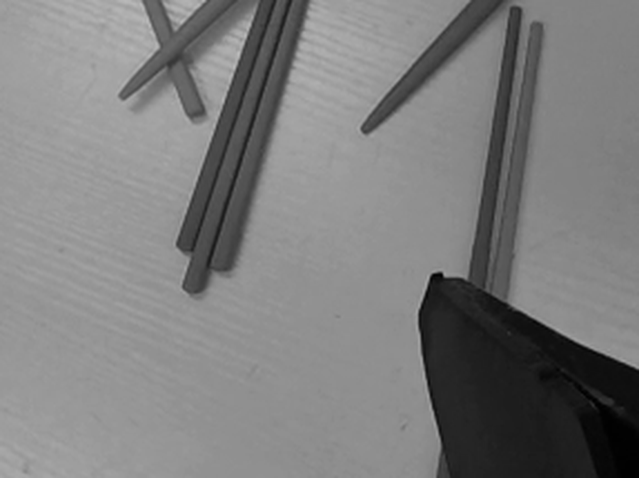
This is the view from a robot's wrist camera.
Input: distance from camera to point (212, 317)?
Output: ~317 millimeters
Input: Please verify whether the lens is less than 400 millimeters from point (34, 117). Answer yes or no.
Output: Yes
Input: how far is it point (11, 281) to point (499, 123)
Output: ~187 millimeters
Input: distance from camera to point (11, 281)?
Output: ~324 millimeters
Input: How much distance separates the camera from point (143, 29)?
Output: ~327 millimeters
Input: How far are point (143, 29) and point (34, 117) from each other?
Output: ~54 millimeters
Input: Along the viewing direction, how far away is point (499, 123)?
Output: ~311 millimeters
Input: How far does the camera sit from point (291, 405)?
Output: ~313 millimeters
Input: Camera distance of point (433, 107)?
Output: ~316 millimeters
